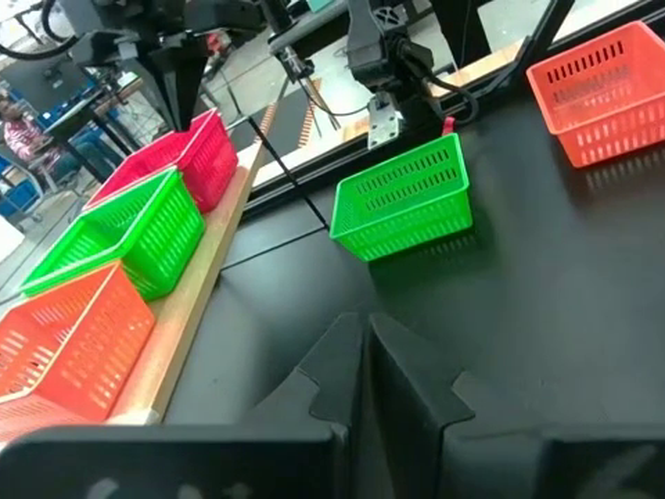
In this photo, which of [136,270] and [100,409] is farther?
[136,270]

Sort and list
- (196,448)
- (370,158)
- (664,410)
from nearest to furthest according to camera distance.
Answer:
1. (196,448)
2. (664,410)
3. (370,158)

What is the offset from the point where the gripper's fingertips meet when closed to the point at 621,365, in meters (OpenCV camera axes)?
(0.185, 0.057, 0.191)

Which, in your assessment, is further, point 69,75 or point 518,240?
point 69,75

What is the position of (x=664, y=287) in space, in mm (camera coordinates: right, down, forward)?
(237, 27, 321)

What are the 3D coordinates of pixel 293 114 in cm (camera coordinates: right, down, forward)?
(-29.2, -98.9, 329.1)

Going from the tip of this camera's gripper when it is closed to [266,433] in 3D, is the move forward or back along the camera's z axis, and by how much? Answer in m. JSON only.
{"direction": "back", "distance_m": 0.075}

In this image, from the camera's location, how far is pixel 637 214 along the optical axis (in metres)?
0.375

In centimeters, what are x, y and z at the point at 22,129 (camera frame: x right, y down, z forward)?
(-260.0, -100.5, 368.5)

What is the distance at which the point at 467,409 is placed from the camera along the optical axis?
62 millimetres

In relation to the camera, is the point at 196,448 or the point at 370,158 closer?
the point at 196,448

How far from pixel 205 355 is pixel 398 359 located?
0.507 m

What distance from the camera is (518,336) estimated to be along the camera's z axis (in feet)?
1.158

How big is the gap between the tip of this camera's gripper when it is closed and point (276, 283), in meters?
0.472

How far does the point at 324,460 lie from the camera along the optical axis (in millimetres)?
35

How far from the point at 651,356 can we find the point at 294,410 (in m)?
0.321

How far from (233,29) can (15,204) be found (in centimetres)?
503.7

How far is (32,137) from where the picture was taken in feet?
12.198

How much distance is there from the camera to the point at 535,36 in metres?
0.558

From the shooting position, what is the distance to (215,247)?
403 mm

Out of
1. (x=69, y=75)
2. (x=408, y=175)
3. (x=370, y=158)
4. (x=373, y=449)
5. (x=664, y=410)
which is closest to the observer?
(x=664, y=410)

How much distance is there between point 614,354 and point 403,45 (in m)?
0.438

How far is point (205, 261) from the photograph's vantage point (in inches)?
15.39

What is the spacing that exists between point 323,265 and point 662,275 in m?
0.335

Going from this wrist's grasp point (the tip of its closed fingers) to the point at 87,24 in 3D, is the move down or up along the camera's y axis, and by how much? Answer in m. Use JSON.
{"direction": "up", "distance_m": 0.196}

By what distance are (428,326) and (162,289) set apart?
0.233 meters

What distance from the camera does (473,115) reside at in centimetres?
59.9
